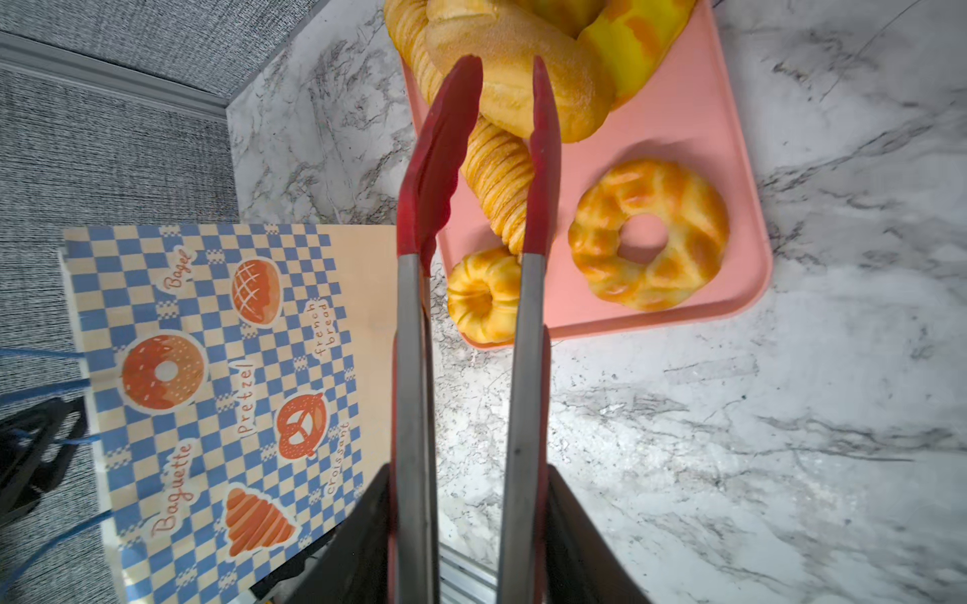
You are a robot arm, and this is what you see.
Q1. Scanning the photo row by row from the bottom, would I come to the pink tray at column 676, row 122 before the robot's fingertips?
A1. No

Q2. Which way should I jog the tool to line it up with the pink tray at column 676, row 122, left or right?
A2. Right

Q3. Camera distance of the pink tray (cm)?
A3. Approx. 24.5 centimeters

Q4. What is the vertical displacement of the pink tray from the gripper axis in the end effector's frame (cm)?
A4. Up by 7.9 centimeters

